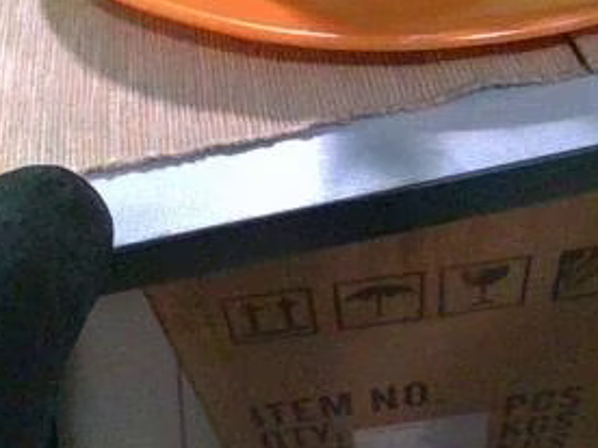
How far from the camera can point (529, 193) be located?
185mm

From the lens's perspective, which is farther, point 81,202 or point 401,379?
point 401,379

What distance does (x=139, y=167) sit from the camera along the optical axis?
7.50 inches

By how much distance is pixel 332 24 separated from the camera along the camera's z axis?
0.18m

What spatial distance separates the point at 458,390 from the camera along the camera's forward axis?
0.60m

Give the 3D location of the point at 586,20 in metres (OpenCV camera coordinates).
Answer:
(0.059, -0.042, 0.177)

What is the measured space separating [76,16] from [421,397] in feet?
1.45

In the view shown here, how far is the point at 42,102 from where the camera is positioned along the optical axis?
0.20 meters

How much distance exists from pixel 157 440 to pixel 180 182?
0.70 m

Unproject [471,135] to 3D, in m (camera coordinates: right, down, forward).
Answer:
(0.036, -0.019, 0.185)

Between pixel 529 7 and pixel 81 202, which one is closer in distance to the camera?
pixel 81 202

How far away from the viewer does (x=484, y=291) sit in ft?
1.57

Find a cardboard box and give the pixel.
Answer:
(438, 369)

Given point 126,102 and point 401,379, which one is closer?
point 126,102

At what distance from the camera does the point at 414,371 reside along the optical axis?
561 millimetres

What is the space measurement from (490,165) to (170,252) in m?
0.07

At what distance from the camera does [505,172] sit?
179 millimetres

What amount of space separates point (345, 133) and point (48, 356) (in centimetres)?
11.4
